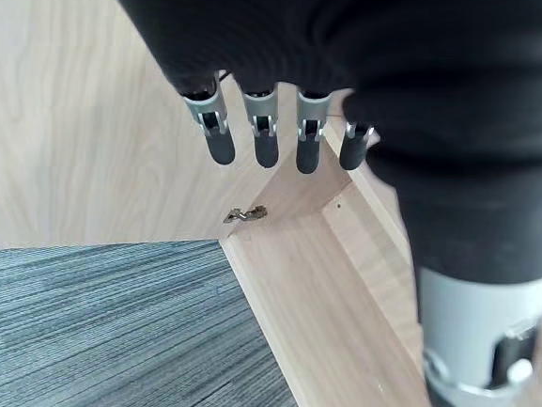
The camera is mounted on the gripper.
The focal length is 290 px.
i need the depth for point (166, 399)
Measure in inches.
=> 18.8
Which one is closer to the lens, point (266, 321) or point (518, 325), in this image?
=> point (518, 325)
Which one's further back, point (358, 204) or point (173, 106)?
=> point (358, 204)
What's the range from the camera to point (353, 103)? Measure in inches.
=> 2.6
